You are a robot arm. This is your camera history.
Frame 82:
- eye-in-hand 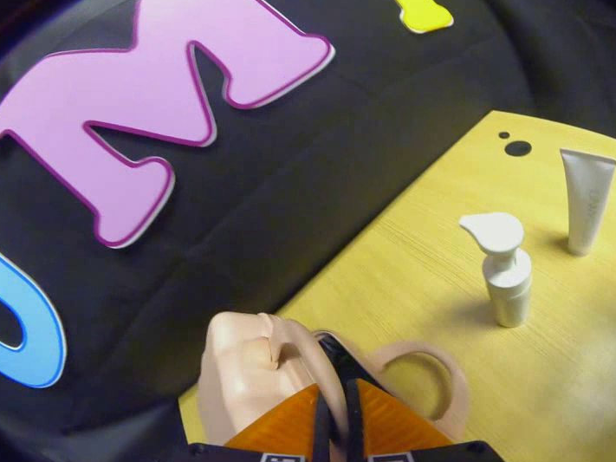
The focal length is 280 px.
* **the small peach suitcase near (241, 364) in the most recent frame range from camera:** 17.1 centimeters.
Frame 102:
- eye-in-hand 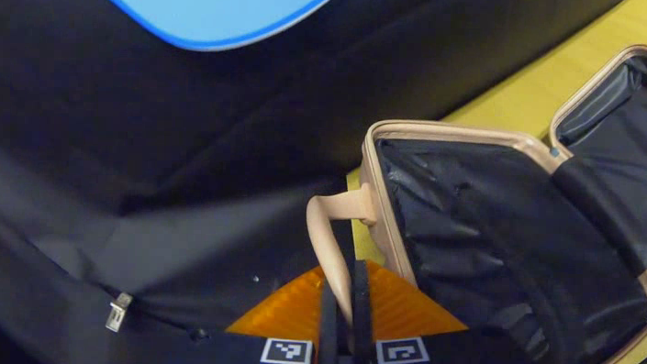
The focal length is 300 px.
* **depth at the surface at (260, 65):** 27.6 centimeters.
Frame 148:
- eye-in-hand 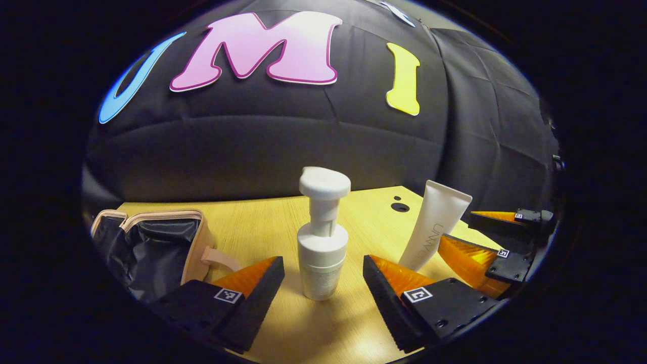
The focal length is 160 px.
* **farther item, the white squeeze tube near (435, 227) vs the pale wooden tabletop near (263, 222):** The pale wooden tabletop.
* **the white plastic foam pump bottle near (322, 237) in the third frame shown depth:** 12.2 centimeters.
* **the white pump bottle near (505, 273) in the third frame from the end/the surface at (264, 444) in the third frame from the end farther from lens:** The white pump bottle near (505, 273) in the third frame from the end.
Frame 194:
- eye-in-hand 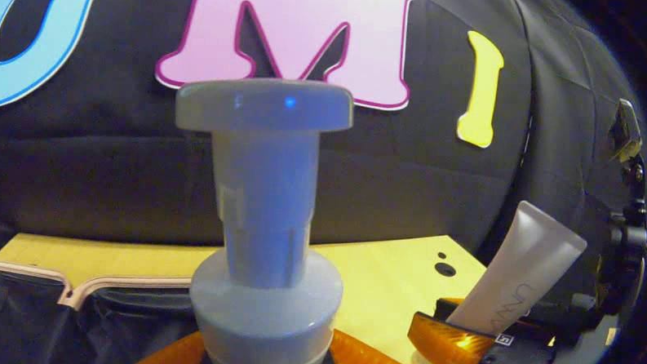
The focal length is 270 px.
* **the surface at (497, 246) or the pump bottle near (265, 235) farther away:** The surface at (497, 246).
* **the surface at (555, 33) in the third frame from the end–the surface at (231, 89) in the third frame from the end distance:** 49.1 centimeters.
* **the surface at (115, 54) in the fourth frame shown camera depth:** 20.7 centimeters.
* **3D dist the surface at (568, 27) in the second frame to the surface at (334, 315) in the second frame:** 54.6 centimeters.
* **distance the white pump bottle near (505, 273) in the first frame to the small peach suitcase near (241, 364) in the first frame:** 21.5 centimeters.
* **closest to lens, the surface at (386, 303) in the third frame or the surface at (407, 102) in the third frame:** The surface at (386, 303) in the third frame.
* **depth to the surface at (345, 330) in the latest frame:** 35.1 centimeters.
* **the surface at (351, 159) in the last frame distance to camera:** 43.2 centimeters.
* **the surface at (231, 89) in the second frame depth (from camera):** 29.5 centimeters.
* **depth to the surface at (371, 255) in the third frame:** 13.1 centimeters.
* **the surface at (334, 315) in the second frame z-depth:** 10.3 centimeters.
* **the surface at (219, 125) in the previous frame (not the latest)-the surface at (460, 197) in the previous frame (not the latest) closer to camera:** The surface at (460, 197) in the previous frame (not the latest).
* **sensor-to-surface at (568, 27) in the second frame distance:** 29.4 centimeters.
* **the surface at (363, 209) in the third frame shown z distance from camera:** 42.8 centimeters.
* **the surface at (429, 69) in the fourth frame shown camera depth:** 39.8 centimeters.
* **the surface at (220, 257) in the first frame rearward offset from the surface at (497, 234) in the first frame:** 22.2 centimeters.
